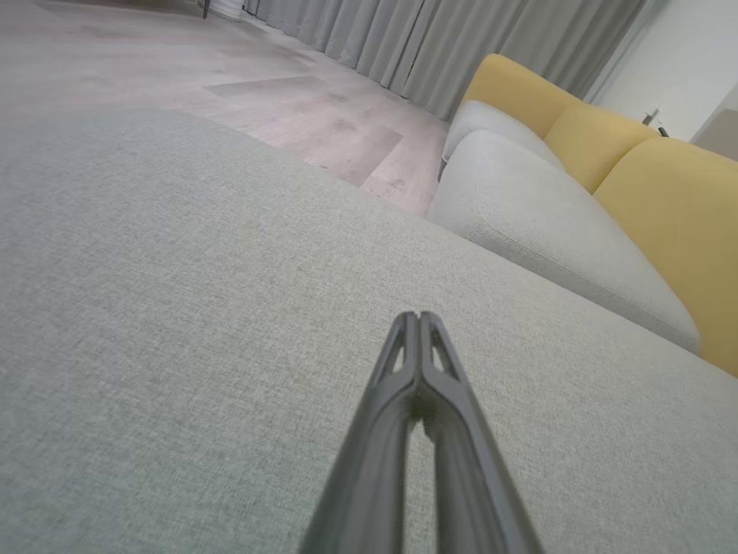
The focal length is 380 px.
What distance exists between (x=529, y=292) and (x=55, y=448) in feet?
1.177

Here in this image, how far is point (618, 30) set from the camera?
2.771m

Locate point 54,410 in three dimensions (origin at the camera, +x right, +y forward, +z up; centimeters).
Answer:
(-11.6, 14.6, -4.9)

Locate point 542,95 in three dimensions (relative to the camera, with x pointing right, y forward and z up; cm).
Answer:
(115.7, 242.4, 121.7)

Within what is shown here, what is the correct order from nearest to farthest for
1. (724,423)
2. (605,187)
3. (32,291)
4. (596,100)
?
(32,291) → (724,423) → (605,187) → (596,100)

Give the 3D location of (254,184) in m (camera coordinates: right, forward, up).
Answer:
(-0.094, 0.328, 0.077)

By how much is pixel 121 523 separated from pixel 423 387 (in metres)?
0.122

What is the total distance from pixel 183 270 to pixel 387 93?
3346 mm

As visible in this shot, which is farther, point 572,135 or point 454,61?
point 454,61

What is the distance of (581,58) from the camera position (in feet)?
9.587

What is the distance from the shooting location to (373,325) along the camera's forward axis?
235 millimetres

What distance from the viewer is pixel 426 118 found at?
9.929 feet

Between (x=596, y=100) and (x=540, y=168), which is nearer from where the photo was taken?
(x=540, y=168)

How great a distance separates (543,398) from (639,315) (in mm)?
536

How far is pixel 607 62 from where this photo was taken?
285.2 centimetres

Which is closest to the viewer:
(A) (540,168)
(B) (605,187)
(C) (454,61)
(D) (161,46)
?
(A) (540,168)

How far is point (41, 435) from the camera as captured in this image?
0.139 meters

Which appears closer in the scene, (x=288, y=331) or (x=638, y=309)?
(x=288, y=331)

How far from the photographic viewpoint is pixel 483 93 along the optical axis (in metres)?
2.615

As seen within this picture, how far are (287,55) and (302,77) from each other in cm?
47.1

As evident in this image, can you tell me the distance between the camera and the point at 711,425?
11.30 inches

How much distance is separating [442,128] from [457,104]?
519mm

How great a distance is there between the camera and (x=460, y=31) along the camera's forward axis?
3.068m
